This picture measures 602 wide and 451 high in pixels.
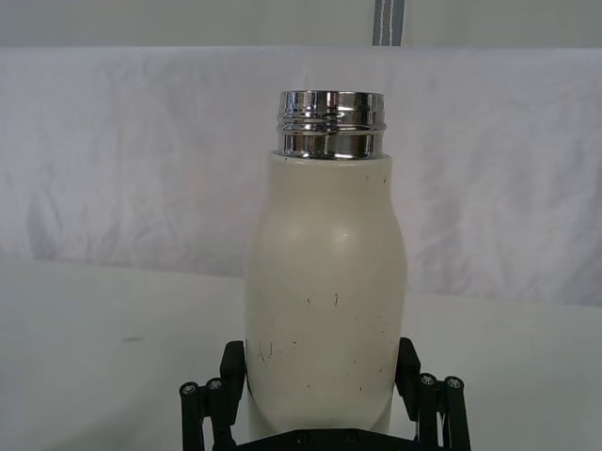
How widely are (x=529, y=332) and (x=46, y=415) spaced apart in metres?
0.454

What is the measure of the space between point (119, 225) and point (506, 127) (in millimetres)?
581

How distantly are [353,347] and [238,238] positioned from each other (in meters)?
0.446

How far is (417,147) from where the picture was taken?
49.5 cm

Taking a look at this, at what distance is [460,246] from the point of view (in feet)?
1.722

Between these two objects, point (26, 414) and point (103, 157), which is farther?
point (103, 157)

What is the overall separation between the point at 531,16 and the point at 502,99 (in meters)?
0.297

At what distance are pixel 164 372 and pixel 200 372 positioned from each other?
0.107 feet

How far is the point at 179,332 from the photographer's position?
0.387 meters

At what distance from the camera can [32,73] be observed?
0.541m

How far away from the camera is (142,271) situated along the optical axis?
1.772ft

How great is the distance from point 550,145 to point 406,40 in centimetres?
33.3

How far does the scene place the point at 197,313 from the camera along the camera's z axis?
424 mm

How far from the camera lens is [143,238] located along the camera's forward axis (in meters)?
0.591

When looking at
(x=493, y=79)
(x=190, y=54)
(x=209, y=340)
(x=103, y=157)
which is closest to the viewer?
(x=209, y=340)

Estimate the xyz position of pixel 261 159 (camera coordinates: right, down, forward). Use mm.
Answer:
(-59, -101, 521)

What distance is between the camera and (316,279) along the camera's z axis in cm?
12.5

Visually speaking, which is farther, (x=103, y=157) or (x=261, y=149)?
(x=103, y=157)

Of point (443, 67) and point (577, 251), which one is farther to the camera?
point (577, 251)

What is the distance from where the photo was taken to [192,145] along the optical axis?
532 millimetres

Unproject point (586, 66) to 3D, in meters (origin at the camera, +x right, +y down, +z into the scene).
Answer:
(0.341, -0.200, 0.444)

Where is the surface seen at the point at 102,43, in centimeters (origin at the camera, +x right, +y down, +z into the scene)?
(-41.0, -38.2, 74.5)

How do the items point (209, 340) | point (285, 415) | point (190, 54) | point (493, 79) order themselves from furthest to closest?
point (190, 54) → point (493, 79) → point (209, 340) → point (285, 415)
